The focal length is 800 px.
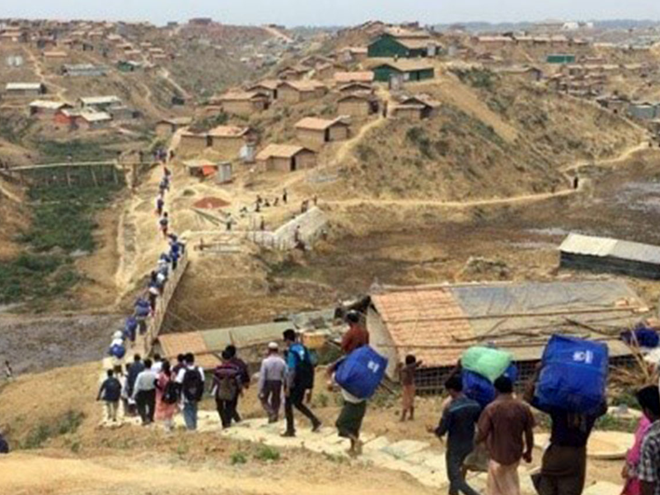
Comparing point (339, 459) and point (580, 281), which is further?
point (580, 281)

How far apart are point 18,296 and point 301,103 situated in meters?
30.1

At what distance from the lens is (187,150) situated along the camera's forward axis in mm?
58755

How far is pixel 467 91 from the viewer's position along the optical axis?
68.6m

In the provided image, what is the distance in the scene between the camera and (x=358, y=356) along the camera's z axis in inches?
385

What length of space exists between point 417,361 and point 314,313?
8423 millimetres

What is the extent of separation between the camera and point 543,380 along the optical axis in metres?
7.56

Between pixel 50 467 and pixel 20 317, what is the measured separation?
87.4 ft

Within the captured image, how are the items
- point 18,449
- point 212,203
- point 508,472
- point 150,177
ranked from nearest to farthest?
1. point 508,472
2. point 18,449
3. point 212,203
4. point 150,177

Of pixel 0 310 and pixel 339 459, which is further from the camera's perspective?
pixel 0 310

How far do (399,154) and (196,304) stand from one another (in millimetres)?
25382

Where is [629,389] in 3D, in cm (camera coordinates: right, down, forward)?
(615, 293, 1707)

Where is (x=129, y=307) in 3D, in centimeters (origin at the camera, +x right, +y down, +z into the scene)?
(-877, 261, 3442)

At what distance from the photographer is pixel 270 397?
1241 cm

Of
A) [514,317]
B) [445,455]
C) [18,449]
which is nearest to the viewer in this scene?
[445,455]

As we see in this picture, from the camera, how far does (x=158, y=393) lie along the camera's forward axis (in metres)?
14.5

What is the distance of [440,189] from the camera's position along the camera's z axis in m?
53.4

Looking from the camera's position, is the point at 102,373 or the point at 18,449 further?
the point at 102,373

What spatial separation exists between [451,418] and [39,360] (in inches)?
952

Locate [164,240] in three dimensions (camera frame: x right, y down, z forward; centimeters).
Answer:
(-869, -39, 4163)

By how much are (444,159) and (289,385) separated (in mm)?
45485

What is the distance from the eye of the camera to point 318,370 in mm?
19271

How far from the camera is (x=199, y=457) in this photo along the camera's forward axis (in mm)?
10143
